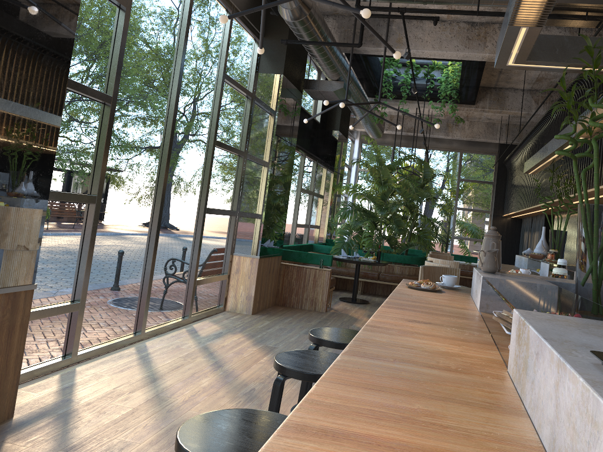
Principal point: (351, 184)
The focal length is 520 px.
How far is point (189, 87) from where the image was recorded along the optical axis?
5.57 m

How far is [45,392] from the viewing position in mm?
3490

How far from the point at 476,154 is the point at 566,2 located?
10681 millimetres

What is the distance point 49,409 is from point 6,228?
120cm

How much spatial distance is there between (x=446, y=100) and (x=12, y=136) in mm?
8042

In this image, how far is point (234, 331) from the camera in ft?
19.4

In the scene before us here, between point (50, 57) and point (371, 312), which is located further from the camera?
point (371, 312)

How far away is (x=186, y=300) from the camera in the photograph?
6.01 m

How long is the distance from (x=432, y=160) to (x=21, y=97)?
12749 millimetres

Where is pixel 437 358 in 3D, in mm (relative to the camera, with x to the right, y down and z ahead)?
(216, 438, 1311)

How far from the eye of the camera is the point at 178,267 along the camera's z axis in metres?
5.75

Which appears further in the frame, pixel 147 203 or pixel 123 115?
pixel 147 203

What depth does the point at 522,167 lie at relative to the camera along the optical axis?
11648 mm

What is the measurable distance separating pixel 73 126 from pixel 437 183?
35.6ft

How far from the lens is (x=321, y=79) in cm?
1061

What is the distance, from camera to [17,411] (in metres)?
3.16

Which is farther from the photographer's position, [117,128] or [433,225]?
[433,225]

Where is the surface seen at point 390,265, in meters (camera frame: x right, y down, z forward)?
(0.87, 1.81, 11.69)

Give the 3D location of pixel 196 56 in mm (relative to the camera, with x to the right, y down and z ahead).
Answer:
(-1678, -1378, 5652)

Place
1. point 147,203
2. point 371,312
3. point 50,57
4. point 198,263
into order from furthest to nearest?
1. point 371,312
2. point 198,263
3. point 147,203
4. point 50,57

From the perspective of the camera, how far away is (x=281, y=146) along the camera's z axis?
741 centimetres

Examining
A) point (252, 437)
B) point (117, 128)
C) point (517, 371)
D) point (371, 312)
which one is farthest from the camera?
point (371, 312)

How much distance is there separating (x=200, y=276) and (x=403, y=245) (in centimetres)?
559
